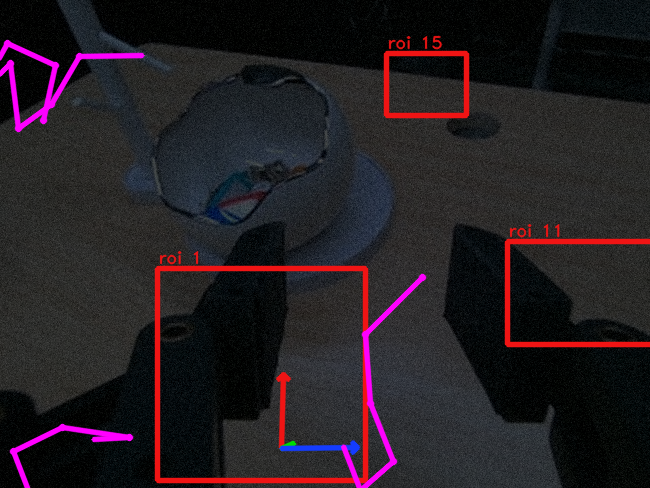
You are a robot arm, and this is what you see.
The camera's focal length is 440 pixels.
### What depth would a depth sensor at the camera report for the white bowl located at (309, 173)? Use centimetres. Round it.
25 centimeters

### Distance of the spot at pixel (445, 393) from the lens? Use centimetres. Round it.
25 centimeters

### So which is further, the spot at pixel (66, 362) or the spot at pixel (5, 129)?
the spot at pixel (5, 129)

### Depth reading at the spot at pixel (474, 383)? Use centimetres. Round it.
25 centimeters

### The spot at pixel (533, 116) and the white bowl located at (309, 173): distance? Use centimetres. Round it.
28 centimeters

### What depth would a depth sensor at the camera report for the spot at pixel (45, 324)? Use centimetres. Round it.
32 centimeters

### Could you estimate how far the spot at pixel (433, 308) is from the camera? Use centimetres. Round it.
29 centimeters

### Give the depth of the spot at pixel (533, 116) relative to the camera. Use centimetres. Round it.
42 centimeters

